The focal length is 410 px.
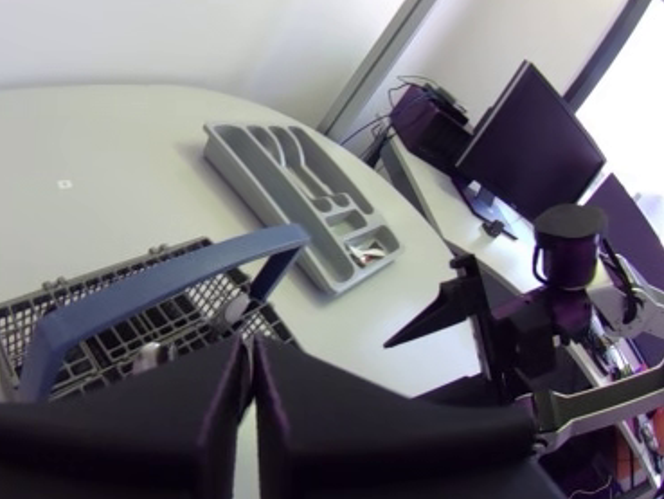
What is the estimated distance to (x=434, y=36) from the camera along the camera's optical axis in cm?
171.8

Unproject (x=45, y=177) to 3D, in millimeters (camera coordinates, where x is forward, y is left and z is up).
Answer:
(429, 367, 95)

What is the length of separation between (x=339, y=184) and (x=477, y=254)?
0.570m

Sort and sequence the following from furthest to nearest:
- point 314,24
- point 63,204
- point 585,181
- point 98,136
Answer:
point 585,181 → point 314,24 → point 98,136 → point 63,204

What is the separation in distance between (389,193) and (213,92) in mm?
510

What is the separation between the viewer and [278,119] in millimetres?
971

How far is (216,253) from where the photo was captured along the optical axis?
222mm

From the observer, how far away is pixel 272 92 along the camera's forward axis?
1.152m

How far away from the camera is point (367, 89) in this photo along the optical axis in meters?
1.022

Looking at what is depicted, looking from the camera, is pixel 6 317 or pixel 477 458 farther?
pixel 6 317

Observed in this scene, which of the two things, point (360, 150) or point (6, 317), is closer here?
point (6, 317)

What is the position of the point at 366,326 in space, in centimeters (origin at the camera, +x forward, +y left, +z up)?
(62.4, -5.5, -11.9)

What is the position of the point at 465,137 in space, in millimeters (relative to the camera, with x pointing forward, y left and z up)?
(1463, -521, 413)

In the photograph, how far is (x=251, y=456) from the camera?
36.9 centimetres

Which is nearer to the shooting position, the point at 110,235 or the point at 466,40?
the point at 110,235

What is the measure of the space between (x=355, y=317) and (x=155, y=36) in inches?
25.84

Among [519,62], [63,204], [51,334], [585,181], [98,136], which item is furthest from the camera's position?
[519,62]

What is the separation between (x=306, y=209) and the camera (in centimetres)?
67.2

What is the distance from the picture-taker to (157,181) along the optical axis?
55.9cm

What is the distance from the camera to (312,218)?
67.0 cm

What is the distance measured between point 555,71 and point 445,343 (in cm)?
191.3

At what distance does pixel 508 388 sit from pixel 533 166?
1256 mm

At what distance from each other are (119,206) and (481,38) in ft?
7.044
